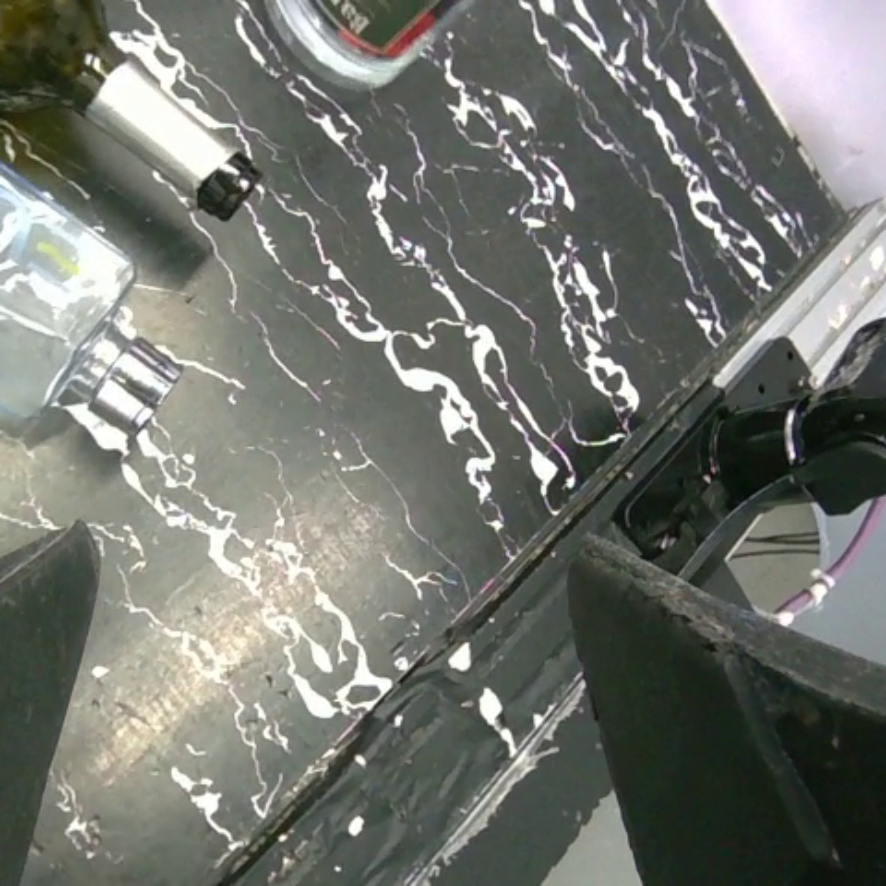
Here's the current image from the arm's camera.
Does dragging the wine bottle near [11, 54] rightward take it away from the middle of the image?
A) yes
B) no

B) no

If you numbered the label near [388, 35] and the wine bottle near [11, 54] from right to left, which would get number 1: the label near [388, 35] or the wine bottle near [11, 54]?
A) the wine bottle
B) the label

B) the label

